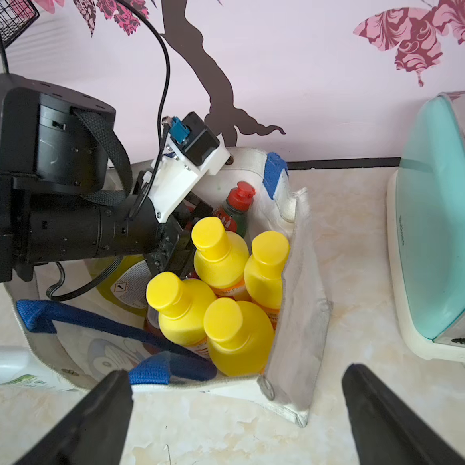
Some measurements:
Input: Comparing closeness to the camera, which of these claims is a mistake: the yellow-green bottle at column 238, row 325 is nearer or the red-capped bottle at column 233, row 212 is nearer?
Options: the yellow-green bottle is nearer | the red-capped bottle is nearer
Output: the red-capped bottle is nearer
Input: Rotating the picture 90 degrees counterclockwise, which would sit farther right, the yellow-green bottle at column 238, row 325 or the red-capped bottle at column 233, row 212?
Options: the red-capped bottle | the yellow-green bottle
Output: the yellow-green bottle
